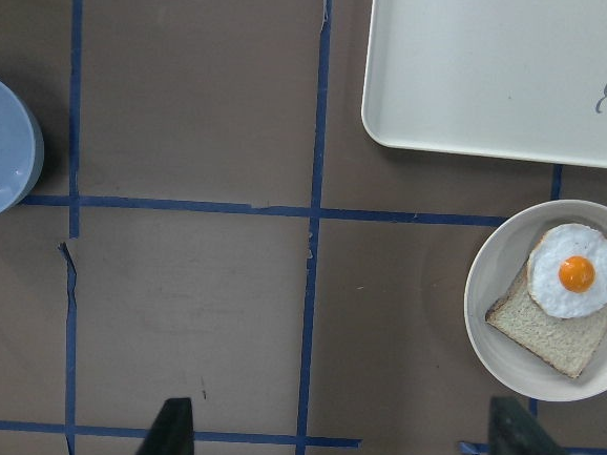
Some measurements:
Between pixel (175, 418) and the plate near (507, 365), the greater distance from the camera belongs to the plate near (507, 365).
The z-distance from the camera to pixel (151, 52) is 0.476 m.
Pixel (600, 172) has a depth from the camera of 0.490 m.
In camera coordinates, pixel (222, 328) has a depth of 0.495 m.
